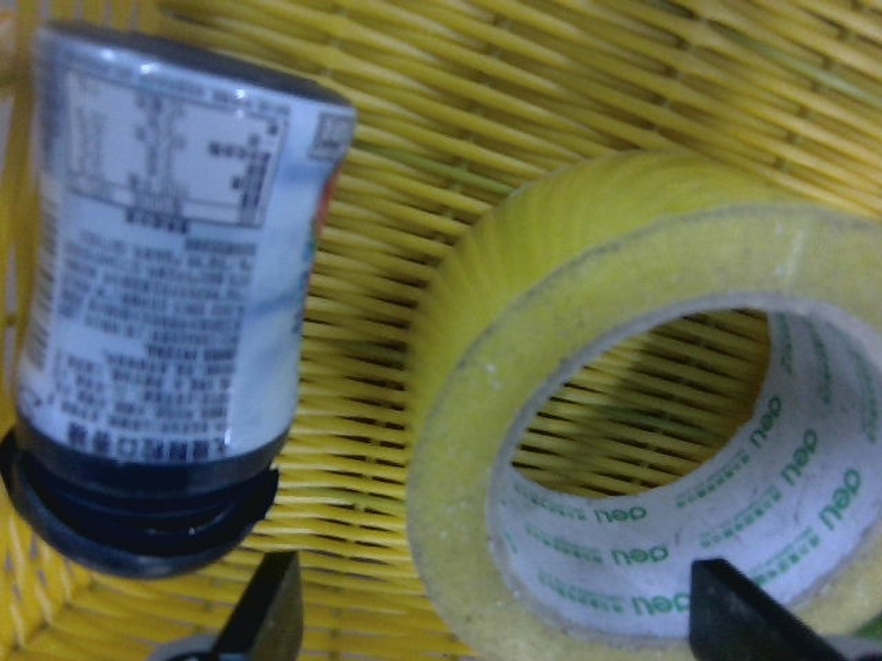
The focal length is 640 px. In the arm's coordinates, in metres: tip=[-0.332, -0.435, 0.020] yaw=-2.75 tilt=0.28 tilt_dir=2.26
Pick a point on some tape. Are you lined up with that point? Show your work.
Tape: at (626, 244)
Where the gripper would land: (480, 511)
Error right in the image ≈ 0.015 m
Error up in the image ≈ 0.089 m
Image right, in the arm's axes = (cos(yaw), sin(yaw)) = (cos(-2.75), sin(-2.75)) = (-0.924, -0.382)
Image up, in the arm's axes = (-sin(yaw), cos(yaw)) = (0.382, -0.924)
Move = error right × image right + error up × image up = 0.015 × (-0.924, -0.382) + 0.089 × (0.382, -0.924) = (0.020, -0.088) m
Goal = tip + move = (-0.332, -0.435) + (0.020, -0.088) = (-0.312, -0.523) m
Distance to move = √(0.020² + (-0.088)²) = 0.090 m
Lined up (within 0.02 m)? 0.090 ≥ 0.02, so no
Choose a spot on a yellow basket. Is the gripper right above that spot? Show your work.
Yellow basket: at (478, 95)
Where the gripper would land: (480, 511)
Error right in the image ≈ -0.001 m
Error up in the image ≈ 0.110 m
Image right, in the arm's axes = (cos(yaw), sin(yaw)) = (cos(-2.75), sin(-2.75)) = (-0.924, -0.382)
Image up, in the arm's axes = (-sin(yaw), cos(yaw)) = (0.382, -0.924)
Move = error right × image right + error up × image up = -0.001 × (-0.924, -0.382) + 0.110 × (0.382, -0.924) = (0.043, -0.101) m
Goal = tip + move = (-0.332, -0.435) + (0.043, -0.101) = (-0.289, -0.536) m
Distance to move = √(0.043² + (-0.101)²) = 0.110 m
Lined up (within 0.02 m)? 0.110 ≥ 0.02, so no
